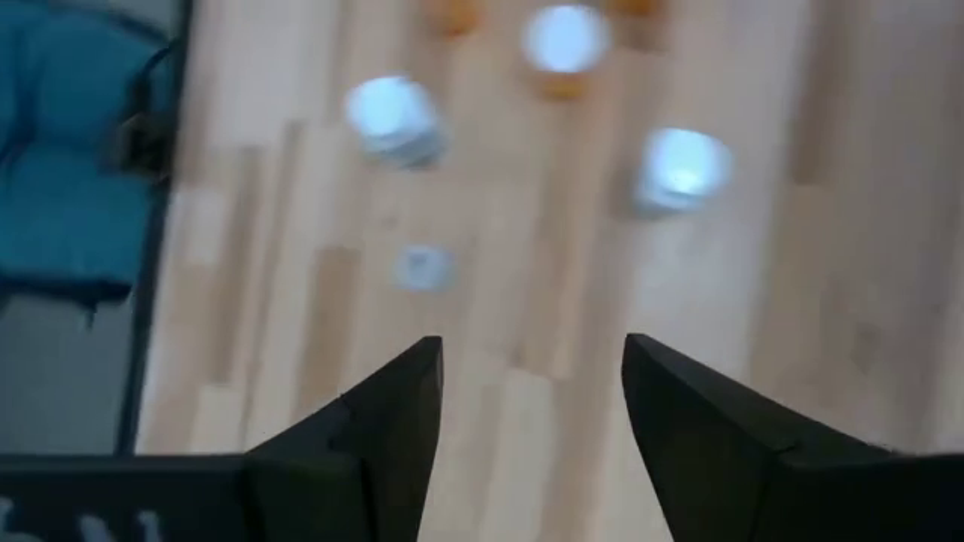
**If I want to set a napkin beside the white bottle at (393, 118) on the side facing the white cap at (567, 32), which side of the white bottle at (393, 118) is that in the image, left or right?**
Right

**In 'from the camera, the white bottle at (393, 118) is on the ___ of the white cap at (567, 32)', which option is correct, left or right?**
Left

